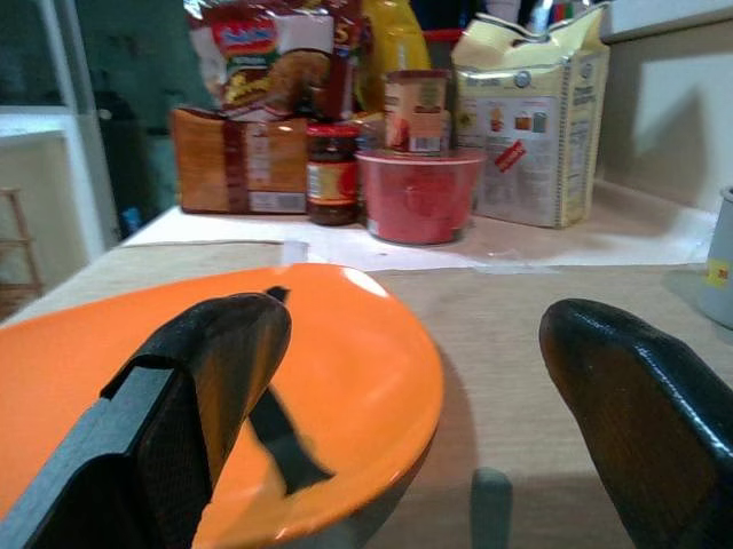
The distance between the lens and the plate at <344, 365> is 0.228 m.
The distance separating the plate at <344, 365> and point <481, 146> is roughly 0.375 m.
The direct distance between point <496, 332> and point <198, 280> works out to 0.198 m.
